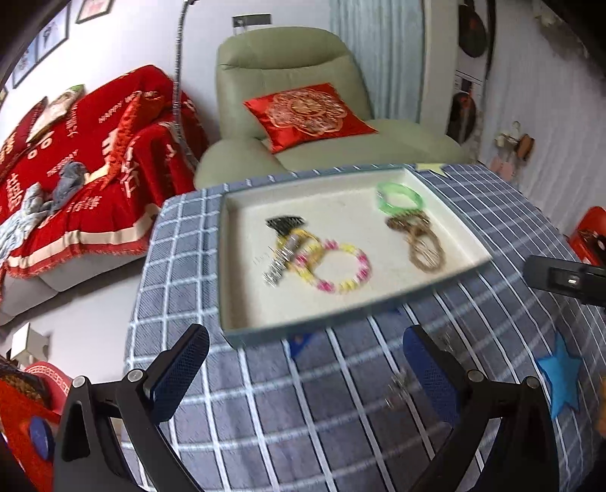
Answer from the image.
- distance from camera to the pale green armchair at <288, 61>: 0.834 m
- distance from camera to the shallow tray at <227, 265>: 0.234 m
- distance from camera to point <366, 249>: 0.253 m
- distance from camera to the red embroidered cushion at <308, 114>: 0.752 m
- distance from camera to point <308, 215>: 0.299 m
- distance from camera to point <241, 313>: 0.205 m
